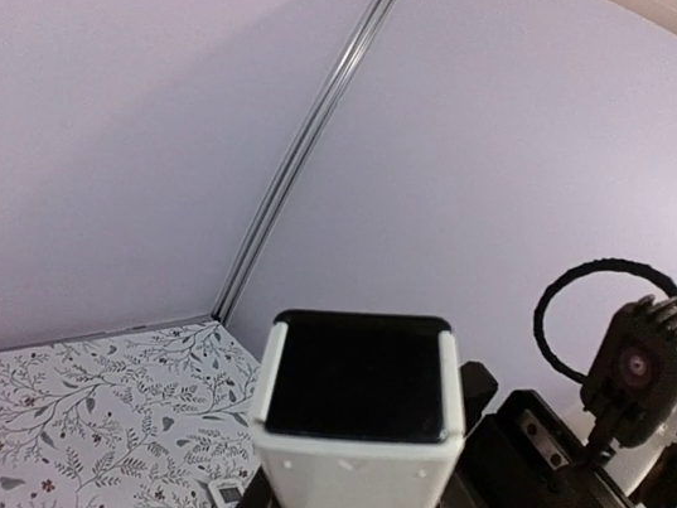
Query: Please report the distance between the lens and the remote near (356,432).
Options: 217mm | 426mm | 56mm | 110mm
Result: 56mm
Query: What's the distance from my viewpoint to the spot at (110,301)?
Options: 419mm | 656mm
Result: 656mm
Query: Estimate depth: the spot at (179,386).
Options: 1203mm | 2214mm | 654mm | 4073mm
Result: 654mm
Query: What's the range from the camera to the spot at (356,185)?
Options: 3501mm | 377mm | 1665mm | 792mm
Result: 792mm
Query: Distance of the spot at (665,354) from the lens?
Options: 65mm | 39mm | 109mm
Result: 109mm
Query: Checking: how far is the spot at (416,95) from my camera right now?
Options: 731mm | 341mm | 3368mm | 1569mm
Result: 731mm
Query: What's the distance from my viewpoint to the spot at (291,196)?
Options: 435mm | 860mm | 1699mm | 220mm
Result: 860mm
